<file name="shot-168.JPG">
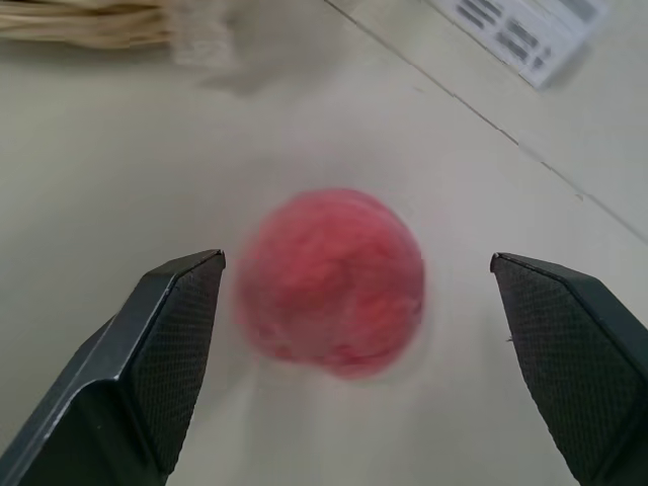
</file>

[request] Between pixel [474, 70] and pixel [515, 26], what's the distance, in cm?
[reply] 3.0
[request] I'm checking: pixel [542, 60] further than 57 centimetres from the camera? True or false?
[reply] false
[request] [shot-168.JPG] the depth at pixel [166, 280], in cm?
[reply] 7.2
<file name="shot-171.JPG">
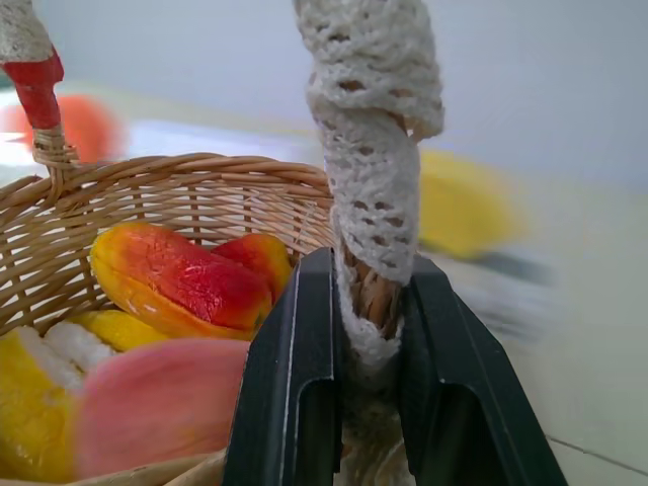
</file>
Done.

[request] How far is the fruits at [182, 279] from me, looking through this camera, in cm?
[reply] 19.1
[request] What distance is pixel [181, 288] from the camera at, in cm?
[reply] 18.9
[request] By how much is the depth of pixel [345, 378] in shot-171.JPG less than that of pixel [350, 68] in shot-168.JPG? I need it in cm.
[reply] 14.1
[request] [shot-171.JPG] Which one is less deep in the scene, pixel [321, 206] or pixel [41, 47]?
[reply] pixel [41, 47]
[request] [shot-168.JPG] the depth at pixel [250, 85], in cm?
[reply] 18.5
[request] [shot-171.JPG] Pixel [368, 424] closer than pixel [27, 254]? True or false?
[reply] true
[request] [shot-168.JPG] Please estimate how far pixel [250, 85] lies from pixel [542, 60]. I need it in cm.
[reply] 16.9
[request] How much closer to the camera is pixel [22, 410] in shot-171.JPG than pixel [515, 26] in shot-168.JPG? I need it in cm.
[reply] 6.8
